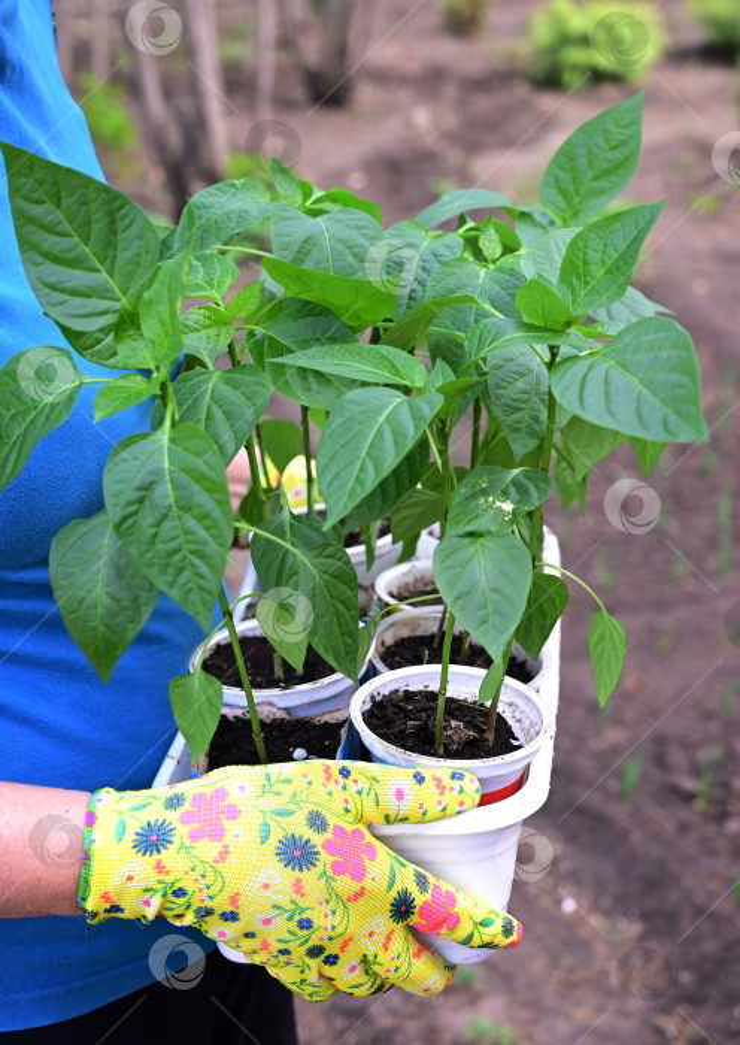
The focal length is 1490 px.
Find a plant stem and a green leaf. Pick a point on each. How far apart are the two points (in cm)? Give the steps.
Plant stem: at (545, 459), depth ≈ 74.9 cm
Green leaf: at (173, 512), depth ≈ 65.7 cm
Difference across the image ≈ 17.6 cm
Depth difference = 74.9 - 65.7 = 9.2 cm
Distance = √(difference across the image² + depth difference²) = √(17.6² + 9.2²) = 19.9 cm
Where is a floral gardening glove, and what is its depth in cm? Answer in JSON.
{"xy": [291, 871], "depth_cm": 75.2}
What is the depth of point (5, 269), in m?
0.82
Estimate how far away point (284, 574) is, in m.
0.77
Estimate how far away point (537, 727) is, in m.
0.83
